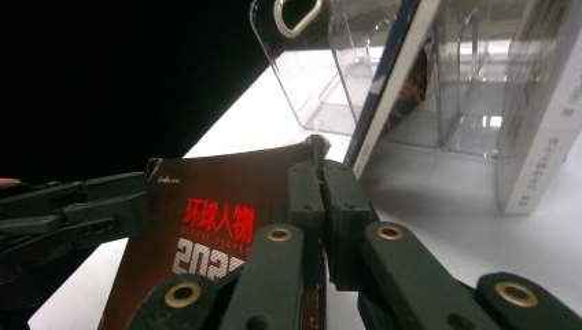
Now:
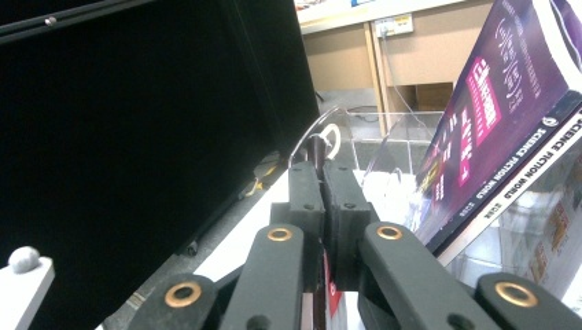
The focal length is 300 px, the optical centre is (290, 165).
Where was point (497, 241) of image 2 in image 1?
[501, 97]
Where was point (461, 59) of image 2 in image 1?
out of view
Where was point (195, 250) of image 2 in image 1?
hidden
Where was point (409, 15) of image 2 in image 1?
out of view
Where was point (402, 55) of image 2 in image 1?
out of view
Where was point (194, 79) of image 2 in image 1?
out of view
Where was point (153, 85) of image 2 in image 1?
out of view
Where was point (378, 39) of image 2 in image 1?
out of view
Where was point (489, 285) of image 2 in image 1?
on the gripper
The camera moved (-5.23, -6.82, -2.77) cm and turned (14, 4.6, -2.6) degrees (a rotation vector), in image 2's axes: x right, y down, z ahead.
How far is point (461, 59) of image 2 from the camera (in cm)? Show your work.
Match in image 1: out of view, so can't triangulate
Estimated depth ≈ 133.5 cm
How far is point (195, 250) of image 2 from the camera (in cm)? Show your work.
Match in image 1: hidden, so can't triangulate
Estimated depth ≈ 142.9 cm
